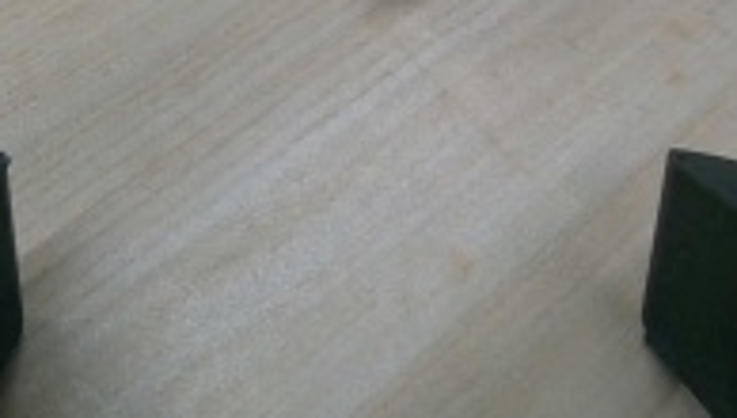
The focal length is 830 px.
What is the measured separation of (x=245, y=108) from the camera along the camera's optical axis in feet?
0.40

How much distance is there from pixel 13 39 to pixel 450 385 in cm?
8.4

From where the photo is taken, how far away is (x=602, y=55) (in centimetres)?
13.4

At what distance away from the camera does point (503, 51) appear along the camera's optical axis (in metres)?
0.13

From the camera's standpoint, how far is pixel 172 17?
128 millimetres

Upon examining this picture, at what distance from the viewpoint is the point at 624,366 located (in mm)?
113

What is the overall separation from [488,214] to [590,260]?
1.5cm

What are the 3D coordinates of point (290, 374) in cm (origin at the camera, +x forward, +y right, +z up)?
(10.8, -1.0, -2.1)

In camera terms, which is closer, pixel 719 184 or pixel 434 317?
pixel 719 184

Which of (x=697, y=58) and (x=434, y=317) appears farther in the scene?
(x=697, y=58)

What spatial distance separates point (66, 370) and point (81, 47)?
51mm

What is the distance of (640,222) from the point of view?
0.403 feet

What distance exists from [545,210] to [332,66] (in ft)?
0.12

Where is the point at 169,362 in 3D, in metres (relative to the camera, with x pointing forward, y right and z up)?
(0.106, -0.026, -0.020)

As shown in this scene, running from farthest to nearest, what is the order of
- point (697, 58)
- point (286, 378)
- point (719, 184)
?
point (697, 58)
point (286, 378)
point (719, 184)

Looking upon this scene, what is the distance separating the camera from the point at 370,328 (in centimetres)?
11.2

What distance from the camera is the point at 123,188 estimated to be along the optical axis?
0.12 metres

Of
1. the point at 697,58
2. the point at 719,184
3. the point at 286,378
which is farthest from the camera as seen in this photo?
the point at 697,58

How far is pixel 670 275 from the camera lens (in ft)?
0.31

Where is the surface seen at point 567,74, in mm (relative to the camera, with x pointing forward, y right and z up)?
(131, 31, 21)

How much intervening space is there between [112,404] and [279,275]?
2.7 cm

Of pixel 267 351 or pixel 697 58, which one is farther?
pixel 697 58
